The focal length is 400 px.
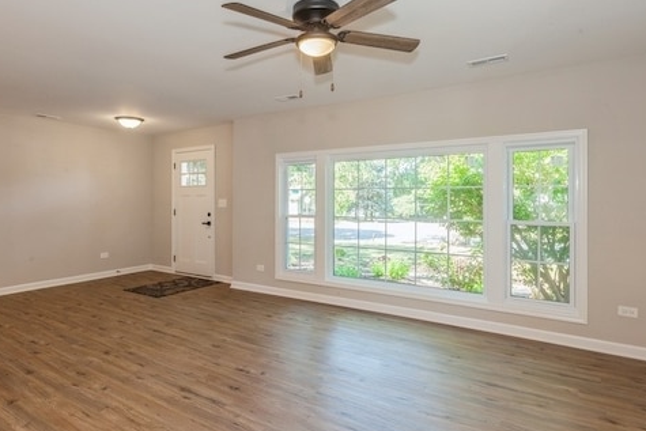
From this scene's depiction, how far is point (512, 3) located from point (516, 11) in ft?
0.43

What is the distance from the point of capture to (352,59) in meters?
3.56

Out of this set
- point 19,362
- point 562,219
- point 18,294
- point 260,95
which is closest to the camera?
point 19,362

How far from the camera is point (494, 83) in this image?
413 cm

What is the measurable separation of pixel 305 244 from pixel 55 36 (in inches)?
145

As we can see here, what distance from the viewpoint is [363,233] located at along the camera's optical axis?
518 centimetres

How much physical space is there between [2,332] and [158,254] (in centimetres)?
359

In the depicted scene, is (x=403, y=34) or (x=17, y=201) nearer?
(x=403, y=34)

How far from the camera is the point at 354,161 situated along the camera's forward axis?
5.20 meters

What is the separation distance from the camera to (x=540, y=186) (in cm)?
406

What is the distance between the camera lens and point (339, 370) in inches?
129

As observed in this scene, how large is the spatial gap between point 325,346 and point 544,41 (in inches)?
124

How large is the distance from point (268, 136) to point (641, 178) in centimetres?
421

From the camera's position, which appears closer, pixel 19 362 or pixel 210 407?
pixel 210 407

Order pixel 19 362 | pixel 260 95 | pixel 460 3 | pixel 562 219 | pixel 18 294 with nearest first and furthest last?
pixel 460 3 → pixel 19 362 → pixel 562 219 → pixel 260 95 → pixel 18 294

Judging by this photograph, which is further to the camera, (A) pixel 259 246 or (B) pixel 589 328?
(A) pixel 259 246

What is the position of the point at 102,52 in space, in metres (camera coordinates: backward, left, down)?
(-3.24, 1.84, -1.36)

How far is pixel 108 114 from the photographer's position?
5594 mm

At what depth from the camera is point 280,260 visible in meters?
5.71

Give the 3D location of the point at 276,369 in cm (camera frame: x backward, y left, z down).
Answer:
(-328, 38, 123)

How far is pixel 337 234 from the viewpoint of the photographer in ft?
17.6

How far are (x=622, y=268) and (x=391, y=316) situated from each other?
225 centimetres

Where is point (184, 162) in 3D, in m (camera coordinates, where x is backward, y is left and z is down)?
(-7.08, 2.48, -0.95)
